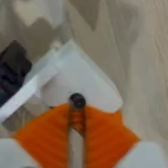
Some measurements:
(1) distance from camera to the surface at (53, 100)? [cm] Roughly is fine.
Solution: 19 centimetres
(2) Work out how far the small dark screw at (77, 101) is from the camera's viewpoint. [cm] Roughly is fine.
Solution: 19 centimetres
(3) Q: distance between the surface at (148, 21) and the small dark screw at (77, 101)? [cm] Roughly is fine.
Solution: 20 centimetres
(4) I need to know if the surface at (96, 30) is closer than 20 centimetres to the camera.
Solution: No
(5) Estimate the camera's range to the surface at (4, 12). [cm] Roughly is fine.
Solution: 34 centimetres
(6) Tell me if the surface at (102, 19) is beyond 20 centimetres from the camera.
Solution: Yes
